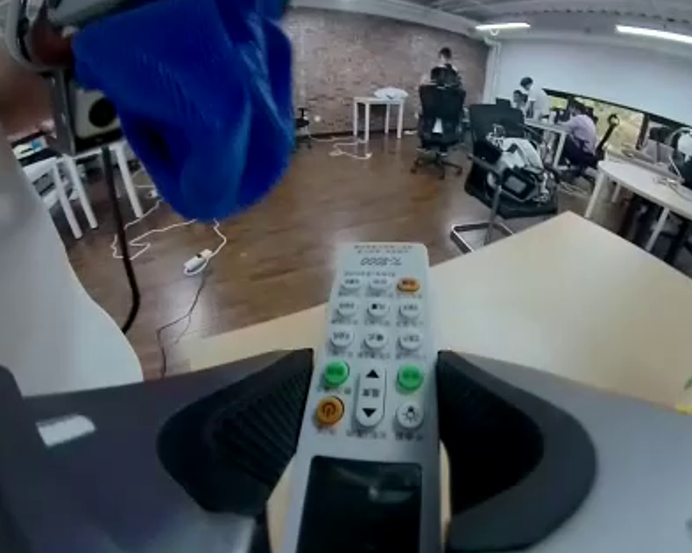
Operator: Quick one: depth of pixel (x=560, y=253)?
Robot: Close to 48 cm.
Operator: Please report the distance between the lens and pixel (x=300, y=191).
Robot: Roughly 244 cm from the viewpoint.
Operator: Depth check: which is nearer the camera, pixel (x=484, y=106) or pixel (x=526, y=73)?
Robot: Pixel (x=484, y=106) is closest.
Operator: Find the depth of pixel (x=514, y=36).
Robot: Depth: 324 cm.
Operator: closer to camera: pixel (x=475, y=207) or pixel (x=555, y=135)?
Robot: That would be pixel (x=475, y=207).
